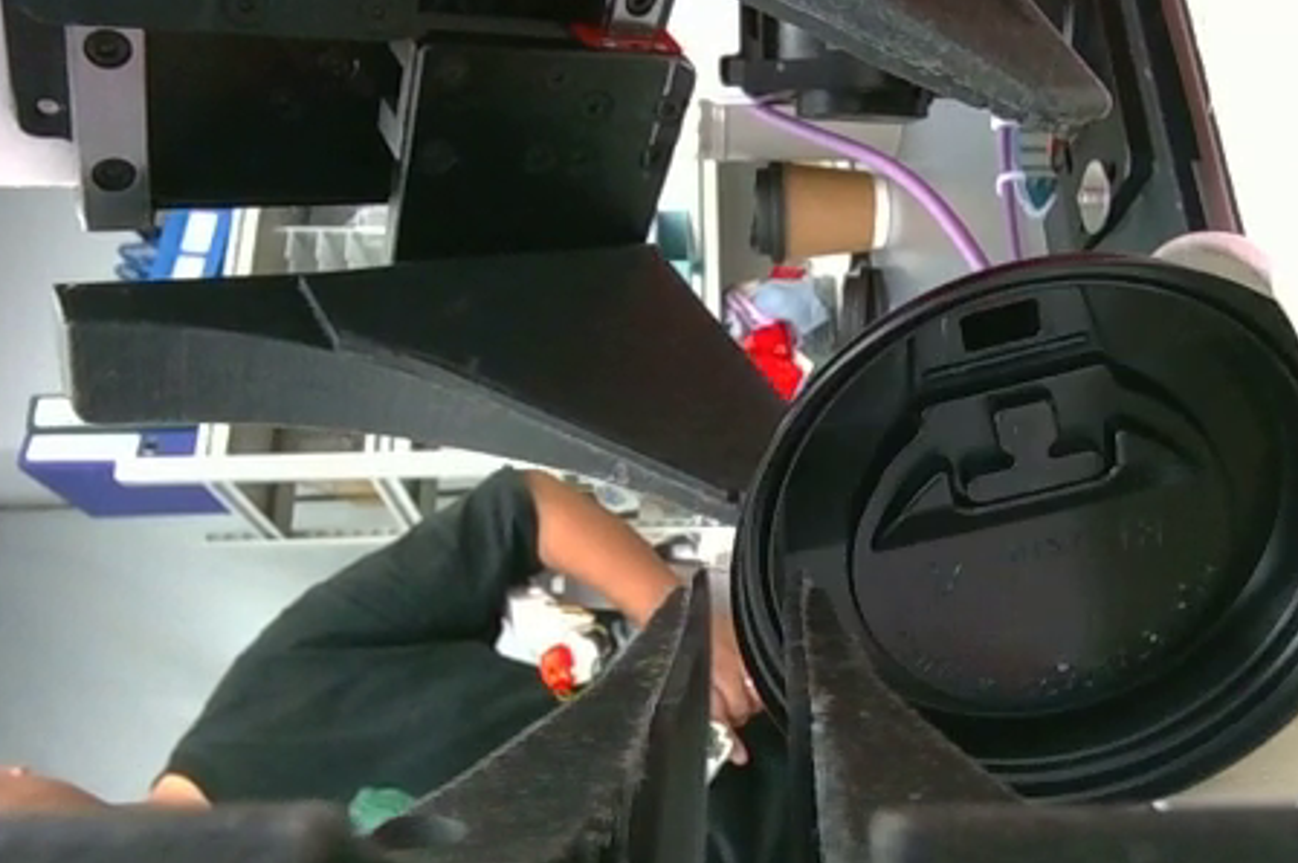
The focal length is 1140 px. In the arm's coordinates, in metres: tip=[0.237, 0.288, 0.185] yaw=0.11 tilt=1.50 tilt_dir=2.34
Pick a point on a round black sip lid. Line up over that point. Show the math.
Round black sip lid: at (1053, 487)
Where the gripper would land: (1292, 589)
Error right in the picture ≈ -0.010 m
Error up in the picture ≈ 0.015 m
Picture right, in the arm's axes = (cos(yaw), sin(yaw)) = (cos(0.11), sin(0.11)) = (0.994, 0.110)
Picture up, in the arm's axes = (-sin(yaw), cos(yaw)) = (-0.110, 0.994)
Move = error right × picture right + error up × picture up = -0.010 × (0.994, 0.110) + 0.015 × (-0.110, 0.994) = (-0.012, 0.014) m
Target = tip + move = (0.237, 0.288) + (-0.012, 0.014) = (0.225, 0.302) m
Length of the move = √((-0.012)² + 0.014²) = 0.018 m
Already lined up (within 0.02 m)? 0.018 < 0.02, so yes
